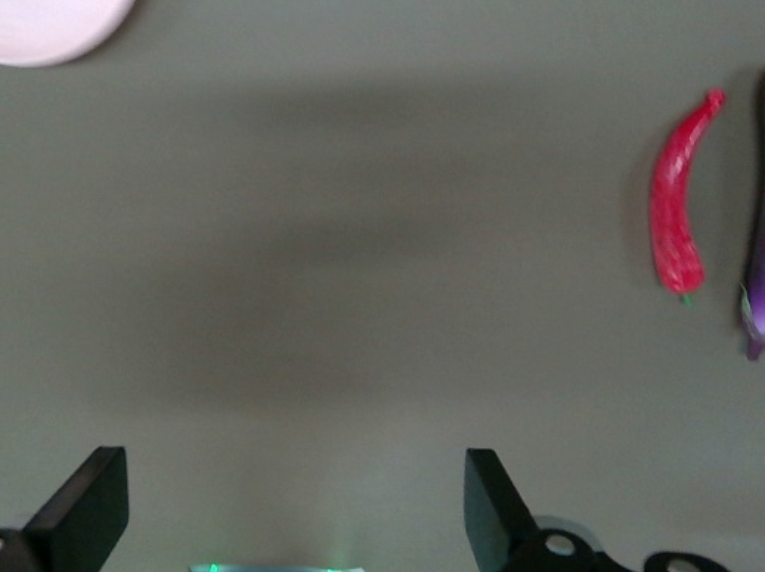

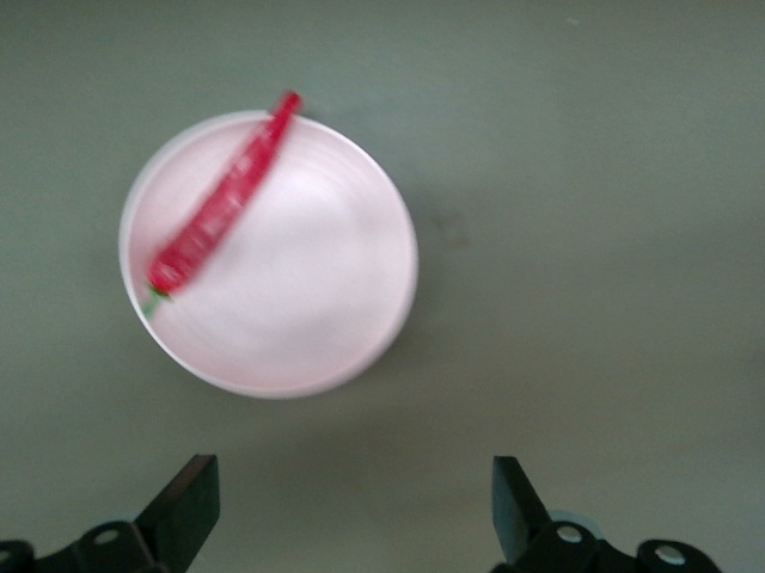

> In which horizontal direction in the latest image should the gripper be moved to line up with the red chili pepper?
Left
